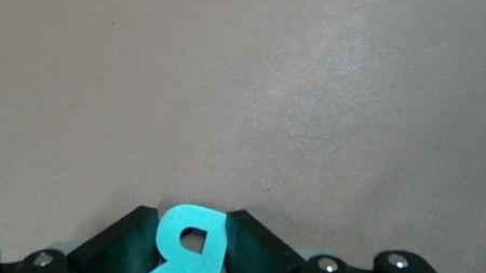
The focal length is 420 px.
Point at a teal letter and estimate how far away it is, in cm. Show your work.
Location: (187, 258)
Opposite edges: (158, 249), (221, 270)
Size in the image = sqrt((221 - 158)**2 + (270 - 249)**2) = 66 px
True size ~ 2.3 cm
Distance from the camera = focal length * true size / size in the image = 420 * 2.3 / 66 = 14.6 cm
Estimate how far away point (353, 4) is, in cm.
18.5
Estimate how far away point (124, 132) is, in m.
0.166
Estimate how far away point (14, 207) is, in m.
0.156
